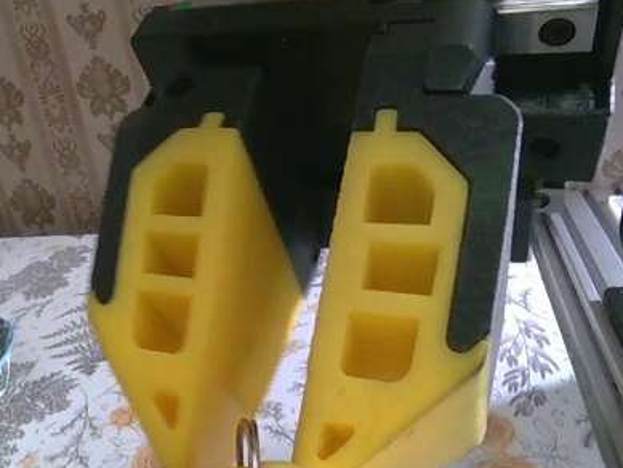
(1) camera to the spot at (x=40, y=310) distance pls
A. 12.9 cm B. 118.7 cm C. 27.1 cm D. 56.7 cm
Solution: D
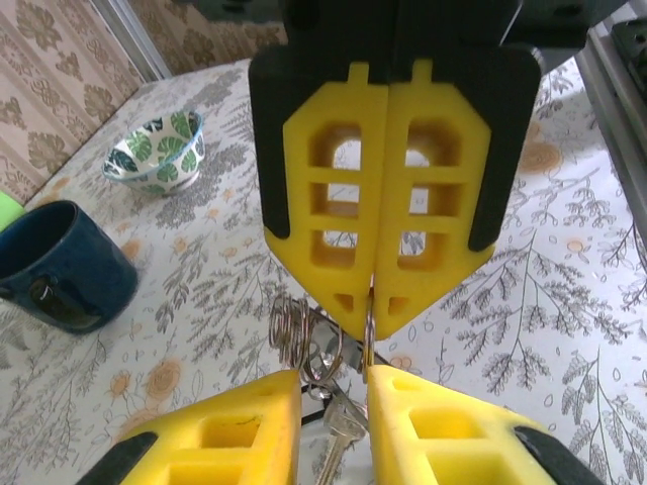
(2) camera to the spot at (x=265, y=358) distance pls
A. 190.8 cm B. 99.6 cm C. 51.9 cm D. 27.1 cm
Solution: D
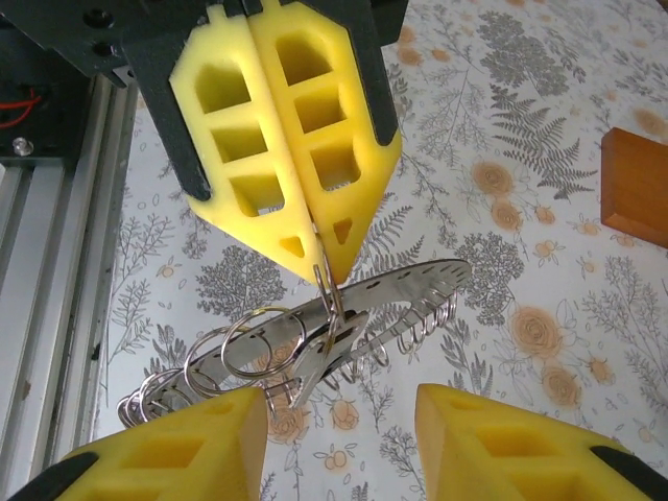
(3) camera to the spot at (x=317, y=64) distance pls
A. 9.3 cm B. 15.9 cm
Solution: A
